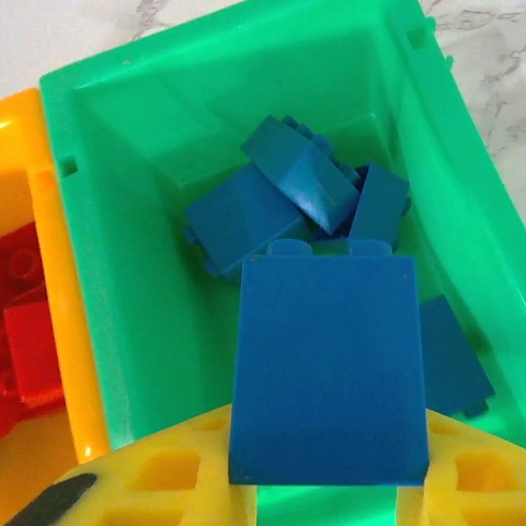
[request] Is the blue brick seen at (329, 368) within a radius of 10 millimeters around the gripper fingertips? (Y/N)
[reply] N
